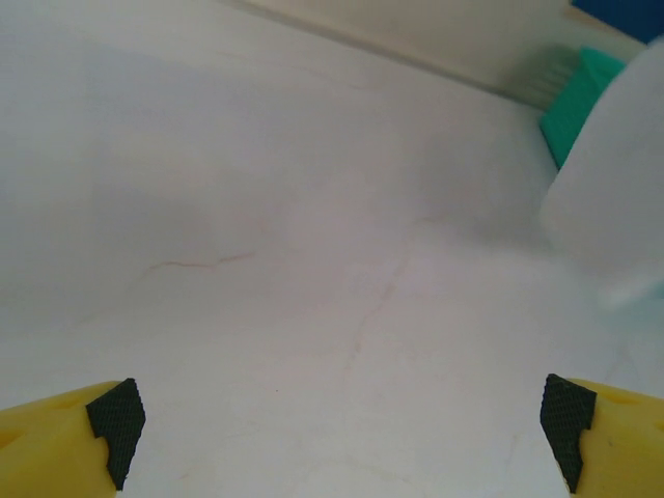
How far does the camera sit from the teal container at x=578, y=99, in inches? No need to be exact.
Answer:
21 in
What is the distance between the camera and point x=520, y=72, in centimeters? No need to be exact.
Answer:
61 cm
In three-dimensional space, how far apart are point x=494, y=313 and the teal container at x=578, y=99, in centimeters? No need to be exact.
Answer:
34 cm
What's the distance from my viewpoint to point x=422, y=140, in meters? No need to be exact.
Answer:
0.46 m
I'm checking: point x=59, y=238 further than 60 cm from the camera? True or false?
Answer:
false
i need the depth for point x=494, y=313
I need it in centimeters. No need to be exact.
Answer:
39 cm
